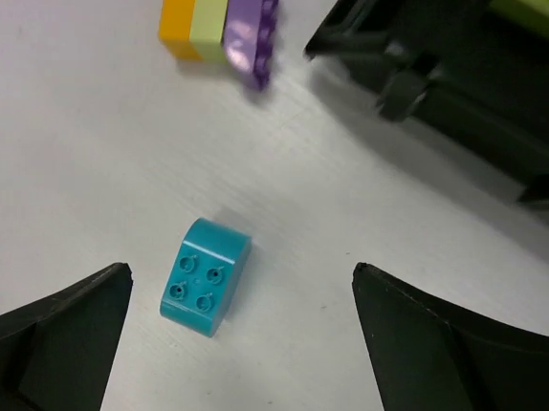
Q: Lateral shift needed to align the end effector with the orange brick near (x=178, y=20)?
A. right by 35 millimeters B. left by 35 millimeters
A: B
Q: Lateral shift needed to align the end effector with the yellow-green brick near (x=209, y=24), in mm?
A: Left by 17 millimeters
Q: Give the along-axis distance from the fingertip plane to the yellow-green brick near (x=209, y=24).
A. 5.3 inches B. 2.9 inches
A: A
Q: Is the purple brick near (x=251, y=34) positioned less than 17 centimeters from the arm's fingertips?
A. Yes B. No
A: A
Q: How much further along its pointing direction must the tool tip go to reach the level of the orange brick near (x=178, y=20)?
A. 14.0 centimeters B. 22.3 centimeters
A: A
